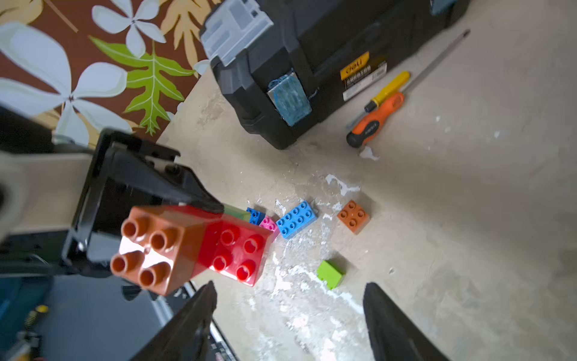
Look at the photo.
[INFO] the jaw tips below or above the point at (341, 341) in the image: above
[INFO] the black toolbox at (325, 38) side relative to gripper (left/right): right
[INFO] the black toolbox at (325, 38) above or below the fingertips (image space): above
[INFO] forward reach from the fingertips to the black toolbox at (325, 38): 9.8 inches
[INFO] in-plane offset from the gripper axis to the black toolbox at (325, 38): right by 1.9 inches and up by 4.8 inches
